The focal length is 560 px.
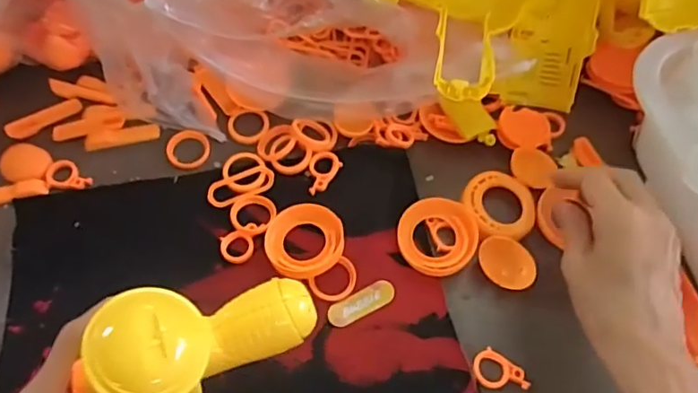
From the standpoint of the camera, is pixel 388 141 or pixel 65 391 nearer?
pixel 65 391

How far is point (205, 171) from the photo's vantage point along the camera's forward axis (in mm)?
448

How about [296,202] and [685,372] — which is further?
[296,202]

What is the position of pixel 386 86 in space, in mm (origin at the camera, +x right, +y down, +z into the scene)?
(30, -90, 454)

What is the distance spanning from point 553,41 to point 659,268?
0.23m

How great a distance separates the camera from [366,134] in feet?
1.52

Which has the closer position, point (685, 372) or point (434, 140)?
point (685, 372)

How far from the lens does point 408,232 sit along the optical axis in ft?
1.39

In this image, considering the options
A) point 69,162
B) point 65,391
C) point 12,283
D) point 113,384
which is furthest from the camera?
point 69,162

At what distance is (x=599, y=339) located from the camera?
0.32 metres

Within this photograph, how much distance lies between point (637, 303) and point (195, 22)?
33.2 cm

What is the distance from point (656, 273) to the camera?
1.058ft

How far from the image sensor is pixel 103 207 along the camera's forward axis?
1.414 feet

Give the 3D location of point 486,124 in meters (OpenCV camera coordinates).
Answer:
(0.113, -0.059, 0.463)

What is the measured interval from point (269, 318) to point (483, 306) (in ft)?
0.62

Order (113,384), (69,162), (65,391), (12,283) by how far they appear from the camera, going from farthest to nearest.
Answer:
(69,162) > (12,283) > (65,391) > (113,384)

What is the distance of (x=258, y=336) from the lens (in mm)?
288

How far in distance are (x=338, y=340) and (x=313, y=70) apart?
9.30 inches

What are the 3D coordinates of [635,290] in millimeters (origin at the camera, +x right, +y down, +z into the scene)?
(158, 51, 318)

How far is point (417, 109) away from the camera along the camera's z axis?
47.8 cm

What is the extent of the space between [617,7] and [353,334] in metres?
0.35

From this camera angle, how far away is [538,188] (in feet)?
1.46

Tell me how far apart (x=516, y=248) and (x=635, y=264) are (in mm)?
103
